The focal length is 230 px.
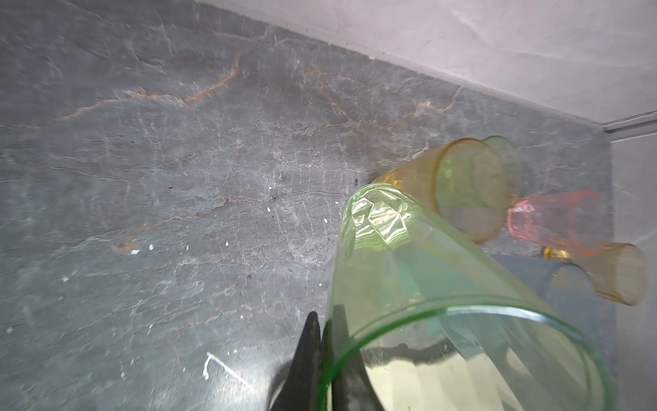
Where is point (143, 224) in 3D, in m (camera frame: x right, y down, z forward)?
(-0.192, 0.029, 0.239)

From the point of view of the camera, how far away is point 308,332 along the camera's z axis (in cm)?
7.9

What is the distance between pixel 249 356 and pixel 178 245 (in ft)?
0.462

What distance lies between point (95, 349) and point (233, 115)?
258 mm

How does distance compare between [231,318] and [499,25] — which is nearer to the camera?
[231,318]

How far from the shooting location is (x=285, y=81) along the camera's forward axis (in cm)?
29.2

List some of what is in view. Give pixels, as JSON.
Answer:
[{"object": "tall green glass", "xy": [409, 271]}]

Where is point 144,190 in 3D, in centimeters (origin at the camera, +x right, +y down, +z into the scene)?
(-19.2, -0.4, 24.1)

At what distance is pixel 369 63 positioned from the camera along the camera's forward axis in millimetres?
330

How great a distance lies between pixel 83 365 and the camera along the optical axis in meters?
0.219

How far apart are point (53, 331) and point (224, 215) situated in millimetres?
174

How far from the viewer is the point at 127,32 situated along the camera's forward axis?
0.803ft

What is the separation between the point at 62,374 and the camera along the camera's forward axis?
0.214 meters

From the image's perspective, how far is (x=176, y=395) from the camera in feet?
0.785

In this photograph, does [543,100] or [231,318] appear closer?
[231,318]

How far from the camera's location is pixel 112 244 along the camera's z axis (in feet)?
0.757

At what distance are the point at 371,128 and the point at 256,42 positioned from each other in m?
0.178

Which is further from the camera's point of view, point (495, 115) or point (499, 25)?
point (495, 115)
